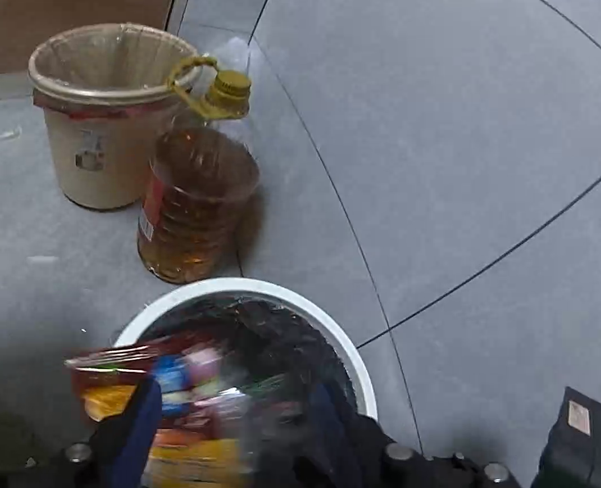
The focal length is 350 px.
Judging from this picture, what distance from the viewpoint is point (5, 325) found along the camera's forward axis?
38.3 cm

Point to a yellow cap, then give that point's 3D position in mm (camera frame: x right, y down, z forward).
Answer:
[230,85], at (-69, -176, 350)

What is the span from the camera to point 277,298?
0.323 meters

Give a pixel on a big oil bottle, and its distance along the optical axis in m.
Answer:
(196, 201), 0.420 m

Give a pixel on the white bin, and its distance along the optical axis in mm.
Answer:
[356, 363], 323 mm

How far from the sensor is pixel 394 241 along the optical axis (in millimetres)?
319

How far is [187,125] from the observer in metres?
0.464

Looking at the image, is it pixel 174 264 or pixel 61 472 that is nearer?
pixel 61 472

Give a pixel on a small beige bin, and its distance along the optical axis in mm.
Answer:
(96, 139), 420 mm

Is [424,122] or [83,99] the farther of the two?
[83,99]

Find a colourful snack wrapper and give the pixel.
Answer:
[198,455]

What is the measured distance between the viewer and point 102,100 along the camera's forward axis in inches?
14.35

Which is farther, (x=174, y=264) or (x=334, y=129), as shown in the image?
(x=174, y=264)

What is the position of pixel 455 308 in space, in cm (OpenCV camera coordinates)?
(12.5, 4.6, 25.5)

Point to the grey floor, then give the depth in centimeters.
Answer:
(471,139), 24.2 centimeters

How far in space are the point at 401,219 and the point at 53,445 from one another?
0.514 m

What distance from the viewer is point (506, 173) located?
0.218 meters

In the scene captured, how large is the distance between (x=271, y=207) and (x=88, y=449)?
1.587ft

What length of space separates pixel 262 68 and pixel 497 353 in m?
0.554

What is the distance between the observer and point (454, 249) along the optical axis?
0.260 m

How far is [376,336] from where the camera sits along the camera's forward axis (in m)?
0.333

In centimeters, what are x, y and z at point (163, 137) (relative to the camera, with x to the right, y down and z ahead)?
(-17.9, -15.1, 43.8)

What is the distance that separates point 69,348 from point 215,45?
598mm
